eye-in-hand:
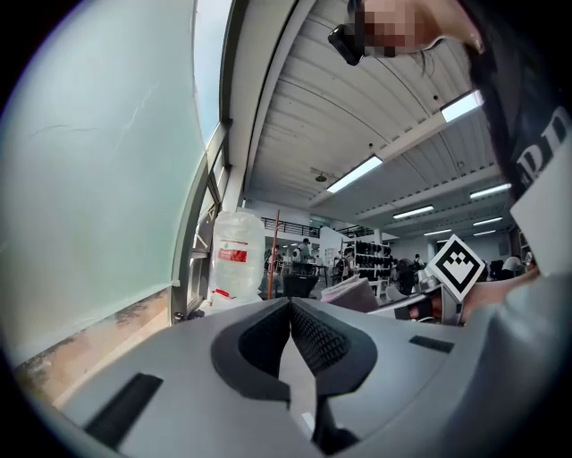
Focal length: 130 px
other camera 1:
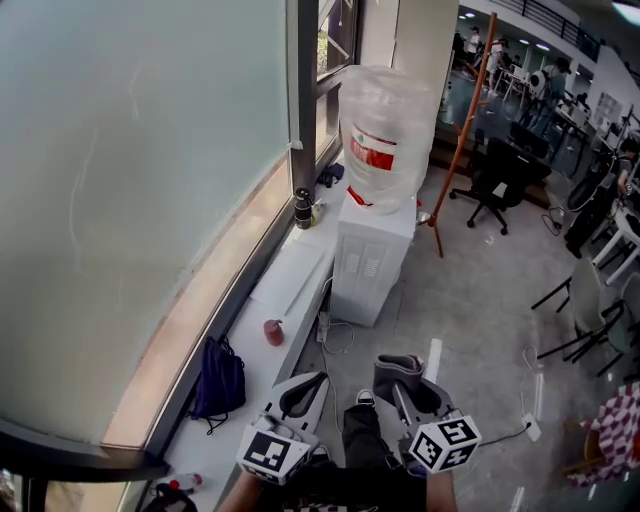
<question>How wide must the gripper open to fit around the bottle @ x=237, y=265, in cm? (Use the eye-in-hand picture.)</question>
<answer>approx. 26.5 cm</answer>
